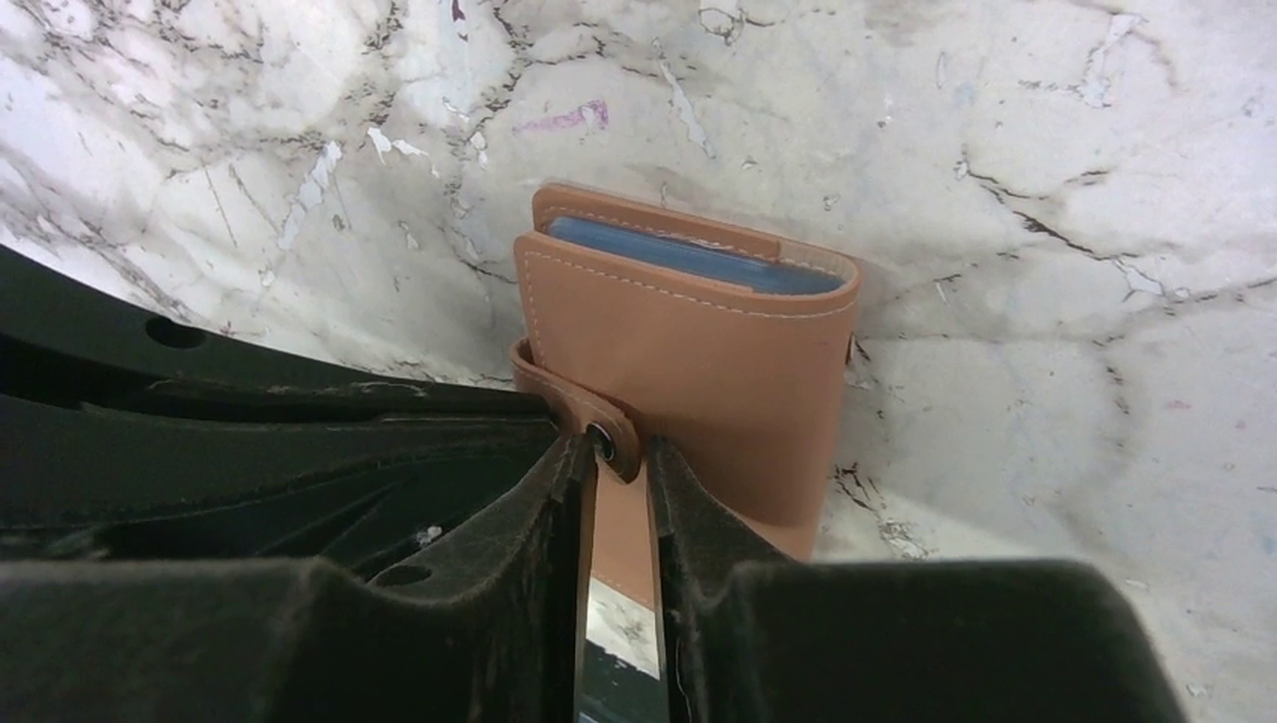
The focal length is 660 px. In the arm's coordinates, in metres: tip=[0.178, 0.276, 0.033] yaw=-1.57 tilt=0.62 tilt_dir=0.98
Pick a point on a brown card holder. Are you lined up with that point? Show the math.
Brown card holder: pixel (693, 360)
Going straight down, the gripper lands at: (619, 447)
Error right in the image: about 0.017 m
Error up in the image: about 0.027 m
Image right, in the arm's axes = (cos(yaw), sin(yaw)) = (cos(-1.57), sin(-1.57)) = (0.001, -1.000)
Image up, in the arm's axes = (-sin(yaw), cos(yaw)) = (1.000, 0.001)
Move = error right * image right + error up * image up = 0.017 * (0.001, -1.000) + 0.027 * (1.000, 0.001) = (0.027, -0.017) m
New position = tip + move = (0.178, 0.276) + (0.027, -0.017) = (0.205, 0.259) m
Length of the move = sqrt(0.027^2 + (-0.017)^2) = 0.032 m
Lined up (within 0.02 m)? 0.032 >= 0.02, so no
